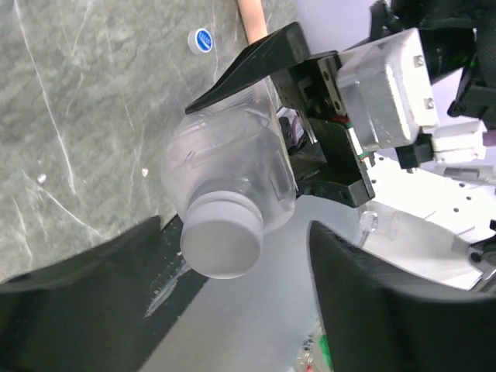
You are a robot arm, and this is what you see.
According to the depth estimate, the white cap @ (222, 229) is 5.4 inches from the camera.
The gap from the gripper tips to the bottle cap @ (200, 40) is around 12.5 inches.
